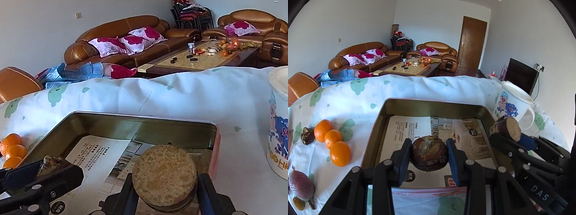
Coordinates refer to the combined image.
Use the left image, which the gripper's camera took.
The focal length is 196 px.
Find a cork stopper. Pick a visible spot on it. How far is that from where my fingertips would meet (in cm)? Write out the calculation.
Where the fingertips would meet: pixel (167, 182), depth ≈ 12.9 cm
Cork stopper: pixel (164, 180), depth ≈ 9.8 cm
Forward = object depth − fingertip depth = 9.8 − 12.9 = -3.1 cm
Right of the fingertips ≈ -0.2 cm
Down from the fingertips ≈ -1.0 cm
Straight-line distance = √(forward² + right² + down²) = √((-3.1)² + (-0.2)² + (-1.0)²) = 3.3 cm
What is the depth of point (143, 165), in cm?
10.3
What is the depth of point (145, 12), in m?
3.262
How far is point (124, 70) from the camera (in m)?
1.555
